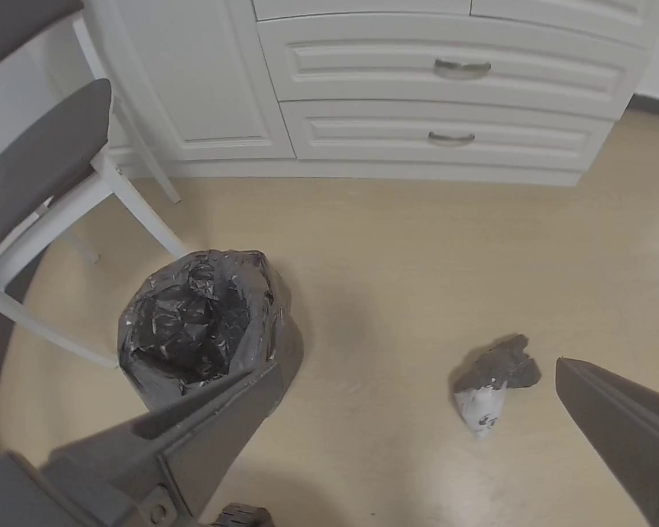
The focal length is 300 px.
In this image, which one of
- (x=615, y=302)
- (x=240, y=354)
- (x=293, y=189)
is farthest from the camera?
(x=293, y=189)

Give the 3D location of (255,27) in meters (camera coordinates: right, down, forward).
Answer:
(-0.171, -0.439, 0.479)

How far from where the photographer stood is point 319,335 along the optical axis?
62.7 centimetres

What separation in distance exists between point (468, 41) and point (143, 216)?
65.3cm

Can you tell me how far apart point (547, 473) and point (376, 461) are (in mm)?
309

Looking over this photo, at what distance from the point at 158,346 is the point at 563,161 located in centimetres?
94.8

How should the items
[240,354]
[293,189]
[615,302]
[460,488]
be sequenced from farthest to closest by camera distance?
[293,189] > [615,302] > [460,488] > [240,354]

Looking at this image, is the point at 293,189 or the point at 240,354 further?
the point at 293,189

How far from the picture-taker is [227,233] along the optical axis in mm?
810

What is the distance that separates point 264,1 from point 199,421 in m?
0.626

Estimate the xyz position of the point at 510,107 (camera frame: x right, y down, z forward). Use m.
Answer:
(0.371, -0.329, 0.493)

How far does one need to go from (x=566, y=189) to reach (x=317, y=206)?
0.717m

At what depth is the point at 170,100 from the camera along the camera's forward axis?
679mm

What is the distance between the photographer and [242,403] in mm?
83

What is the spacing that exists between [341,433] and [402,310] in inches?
10.49

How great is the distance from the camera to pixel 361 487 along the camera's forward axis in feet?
1.548

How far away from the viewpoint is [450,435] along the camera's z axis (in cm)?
47.6

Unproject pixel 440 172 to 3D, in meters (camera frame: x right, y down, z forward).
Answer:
(0.290, -0.240, 0.727)

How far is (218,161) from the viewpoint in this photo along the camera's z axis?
0.863 meters

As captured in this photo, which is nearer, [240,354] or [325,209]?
[240,354]

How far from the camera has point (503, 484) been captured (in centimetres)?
40.8

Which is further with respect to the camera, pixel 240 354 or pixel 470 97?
pixel 470 97

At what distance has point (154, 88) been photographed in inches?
25.72
